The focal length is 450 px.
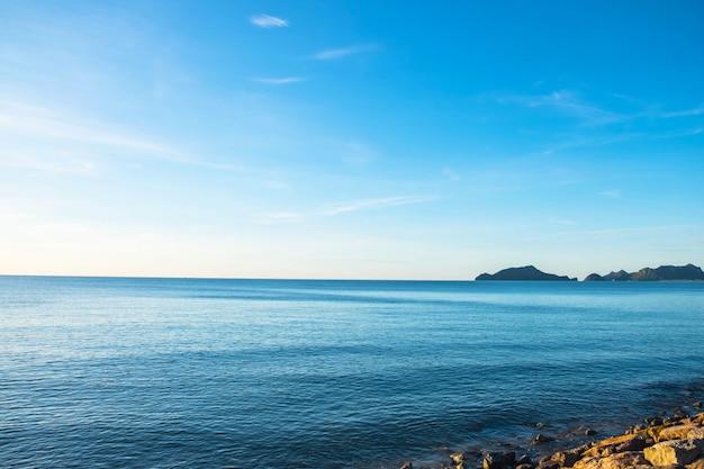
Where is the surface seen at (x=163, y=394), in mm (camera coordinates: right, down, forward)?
(-16190, 13725, 38438)

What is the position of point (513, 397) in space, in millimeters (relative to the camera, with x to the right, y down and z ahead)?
(13915, 14061, 38562)

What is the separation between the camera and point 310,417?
32875 mm

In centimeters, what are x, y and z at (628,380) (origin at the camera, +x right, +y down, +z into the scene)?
(2799, 1482, 4534)

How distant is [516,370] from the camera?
48438 millimetres

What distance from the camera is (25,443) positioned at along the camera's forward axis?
27.6m

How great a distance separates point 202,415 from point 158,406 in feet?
15.3

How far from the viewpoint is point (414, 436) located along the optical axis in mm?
29938

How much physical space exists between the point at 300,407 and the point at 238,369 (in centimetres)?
1518

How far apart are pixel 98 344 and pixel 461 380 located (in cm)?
4942

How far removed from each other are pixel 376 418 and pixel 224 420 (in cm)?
1102

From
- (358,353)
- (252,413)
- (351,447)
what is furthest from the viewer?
(358,353)

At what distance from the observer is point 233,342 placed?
218 ft

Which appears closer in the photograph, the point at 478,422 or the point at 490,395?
the point at 478,422

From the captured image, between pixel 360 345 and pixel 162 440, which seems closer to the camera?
pixel 162 440

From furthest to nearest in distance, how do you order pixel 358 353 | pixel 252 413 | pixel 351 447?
1. pixel 358 353
2. pixel 252 413
3. pixel 351 447

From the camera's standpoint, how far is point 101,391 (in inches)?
1527

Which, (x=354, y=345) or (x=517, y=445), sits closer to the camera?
(x=517, y=445)

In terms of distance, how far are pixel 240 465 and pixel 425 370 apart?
86.0 feet

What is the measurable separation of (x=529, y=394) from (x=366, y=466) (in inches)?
801

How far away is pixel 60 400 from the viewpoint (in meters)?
36.0

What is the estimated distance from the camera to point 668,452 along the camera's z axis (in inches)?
777

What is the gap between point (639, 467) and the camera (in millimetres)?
19719
